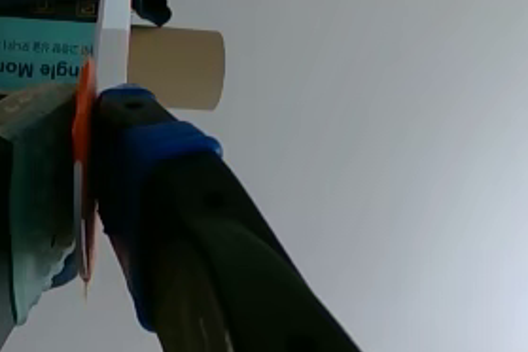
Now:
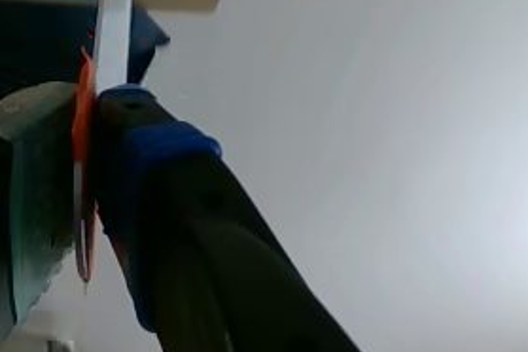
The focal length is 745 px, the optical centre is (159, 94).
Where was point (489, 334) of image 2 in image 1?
out of view
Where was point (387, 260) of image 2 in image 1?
out of view
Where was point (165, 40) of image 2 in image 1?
hidden
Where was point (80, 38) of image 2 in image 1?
hidden
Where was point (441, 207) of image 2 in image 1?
[445, 304]
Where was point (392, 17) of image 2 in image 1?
[390, 113]
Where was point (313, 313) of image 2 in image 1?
on the gripper
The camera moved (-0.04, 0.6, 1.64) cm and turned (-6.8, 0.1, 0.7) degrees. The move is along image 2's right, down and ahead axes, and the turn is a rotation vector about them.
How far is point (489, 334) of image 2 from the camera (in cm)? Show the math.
Same point in image 1: out of view, so can't triangulate
Depth by eye ≈ 209.5 cm
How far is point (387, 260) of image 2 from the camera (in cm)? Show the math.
Same point in image 1: out of view, so can't triangulate
Depth by eye ≈ 187.2 cm
